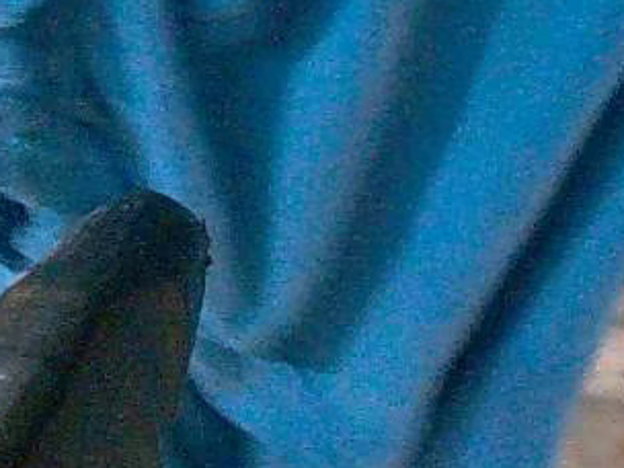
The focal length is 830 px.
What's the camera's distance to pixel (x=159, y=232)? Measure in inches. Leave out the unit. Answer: 3.6
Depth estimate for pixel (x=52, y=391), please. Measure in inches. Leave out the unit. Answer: 2.6
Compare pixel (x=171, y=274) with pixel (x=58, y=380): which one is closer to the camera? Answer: pixel (x=58, y=380)
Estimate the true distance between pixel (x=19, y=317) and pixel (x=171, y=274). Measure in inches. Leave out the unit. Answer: 0.8
